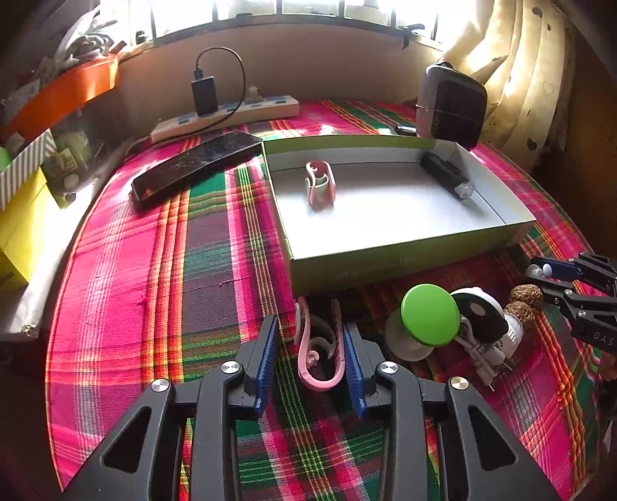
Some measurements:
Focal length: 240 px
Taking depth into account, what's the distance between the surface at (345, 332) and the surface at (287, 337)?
About 3.6 cm.
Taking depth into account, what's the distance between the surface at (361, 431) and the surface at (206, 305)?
About 11.4 cm.
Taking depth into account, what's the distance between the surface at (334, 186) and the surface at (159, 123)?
About 37.7 cm.
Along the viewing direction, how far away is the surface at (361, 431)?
About 9.4 cm.
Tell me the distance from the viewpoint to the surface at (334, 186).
About 18.2 cm.
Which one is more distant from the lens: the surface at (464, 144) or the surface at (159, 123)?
The surface at (159, 123).
